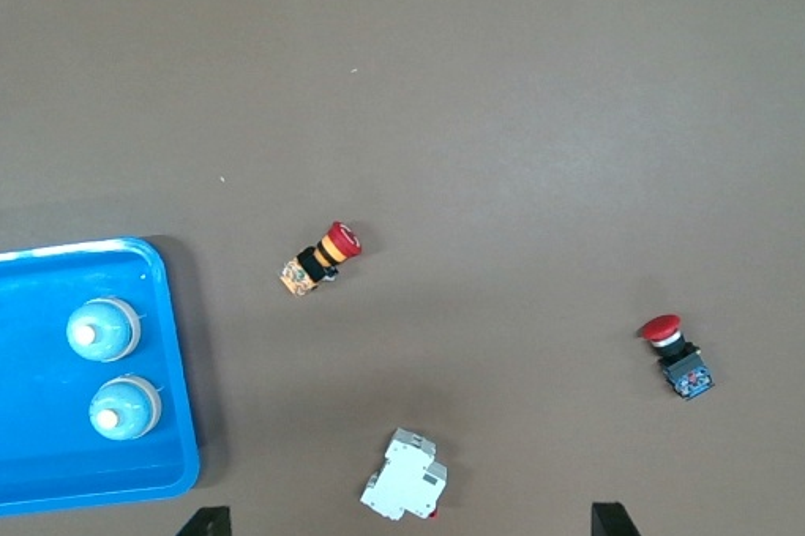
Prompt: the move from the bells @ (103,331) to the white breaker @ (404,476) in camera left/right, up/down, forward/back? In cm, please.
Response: 28.8 to the right, 14.2 down and 1.2 forward

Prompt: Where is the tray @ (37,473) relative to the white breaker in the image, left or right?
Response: left

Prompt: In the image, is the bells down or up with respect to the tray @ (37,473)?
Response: up

